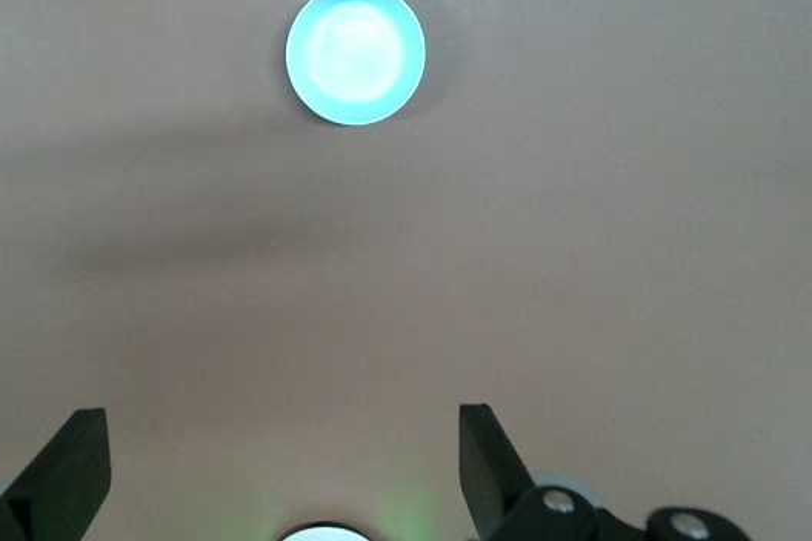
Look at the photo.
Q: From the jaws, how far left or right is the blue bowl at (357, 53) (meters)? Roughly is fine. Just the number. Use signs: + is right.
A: 0.05
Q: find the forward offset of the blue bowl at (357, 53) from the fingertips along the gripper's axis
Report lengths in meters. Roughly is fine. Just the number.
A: 0.40
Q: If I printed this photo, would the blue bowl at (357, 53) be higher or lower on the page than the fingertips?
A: higher
